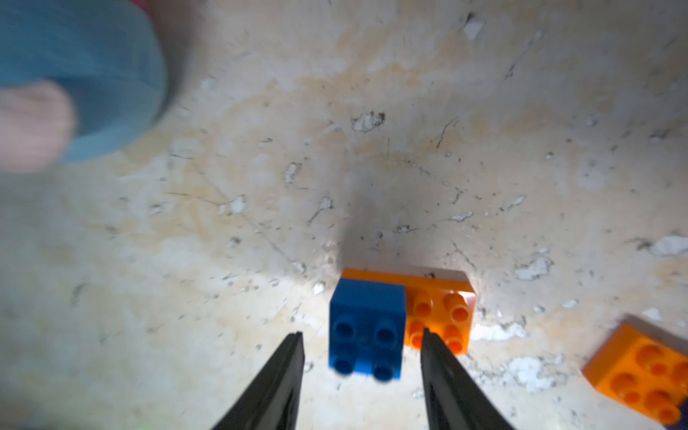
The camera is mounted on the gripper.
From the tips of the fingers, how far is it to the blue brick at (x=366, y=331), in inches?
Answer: ~0.4 inches
